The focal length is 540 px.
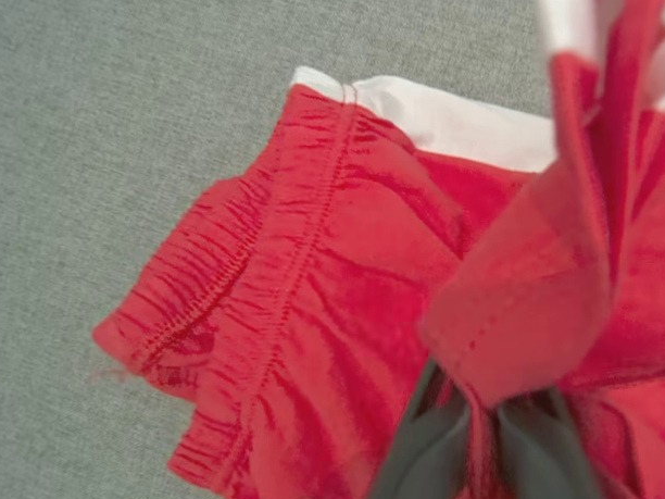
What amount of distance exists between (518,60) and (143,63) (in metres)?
0.14

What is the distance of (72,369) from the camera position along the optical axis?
0.700ft

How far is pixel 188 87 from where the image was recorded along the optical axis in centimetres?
21.6

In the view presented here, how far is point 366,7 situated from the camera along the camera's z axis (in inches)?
8.02

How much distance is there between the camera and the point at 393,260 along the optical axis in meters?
0.14

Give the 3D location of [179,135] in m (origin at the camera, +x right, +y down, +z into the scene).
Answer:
(-0.053, -0.040, 0.214)

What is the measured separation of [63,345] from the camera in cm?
21.5

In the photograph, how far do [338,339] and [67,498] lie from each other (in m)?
0.13

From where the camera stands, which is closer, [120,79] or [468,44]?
[468,44]

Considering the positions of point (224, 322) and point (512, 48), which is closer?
point (224, 322)

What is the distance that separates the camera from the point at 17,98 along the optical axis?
23.5 centimetres

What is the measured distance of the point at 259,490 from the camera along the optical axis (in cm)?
15.0

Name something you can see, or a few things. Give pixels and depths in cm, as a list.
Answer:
- red shorts [289,264]: 15.0 cm

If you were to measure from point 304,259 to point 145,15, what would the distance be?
0.13m

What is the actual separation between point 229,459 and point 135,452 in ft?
0.20

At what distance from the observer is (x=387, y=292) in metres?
0.14

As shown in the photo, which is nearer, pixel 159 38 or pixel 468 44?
pixel 468 44

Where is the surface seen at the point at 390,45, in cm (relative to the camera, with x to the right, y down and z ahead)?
(2.1, -7.3, 19.8)
